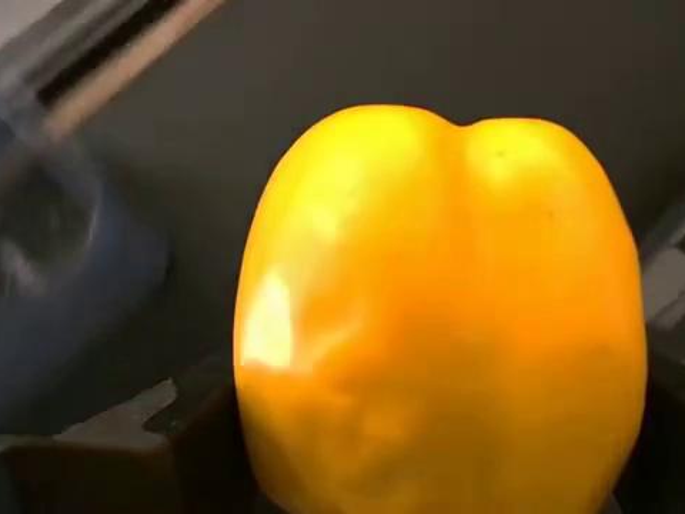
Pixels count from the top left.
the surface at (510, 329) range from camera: 6.5 cm
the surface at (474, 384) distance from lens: 6.5 cm
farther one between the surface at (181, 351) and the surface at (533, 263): the surface at (181, 351)
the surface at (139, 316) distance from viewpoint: 29.5 cm
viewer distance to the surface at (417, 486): 6.7 cm
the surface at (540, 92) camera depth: 28.2 cm
